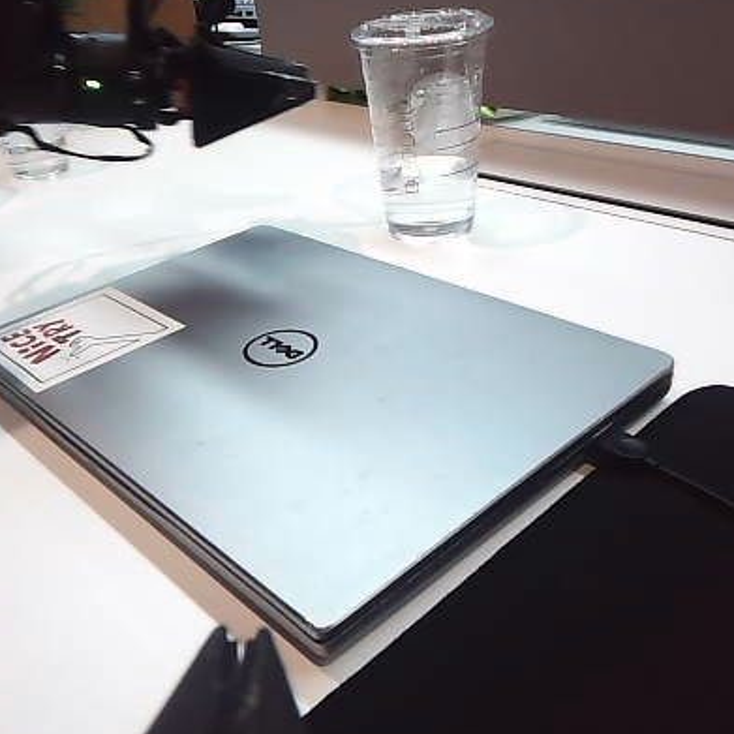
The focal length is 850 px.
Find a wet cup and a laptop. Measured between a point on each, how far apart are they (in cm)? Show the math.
Wet cup: pixel (419, 57), depth ≈ 54.3 cm
Laptop: pixel (320, 413), depth ≈ 39.0 cm
Gap across the image ≈ 22.1 cm
Depth gap = 54.3 - 39.0 = 15.3 cm
Total distance = √(gap across the image² + depth gap²) = √(22.1² + 15.3²) = 26.9 cm
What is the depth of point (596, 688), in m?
0.263
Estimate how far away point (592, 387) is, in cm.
38.7
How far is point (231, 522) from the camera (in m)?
0.330
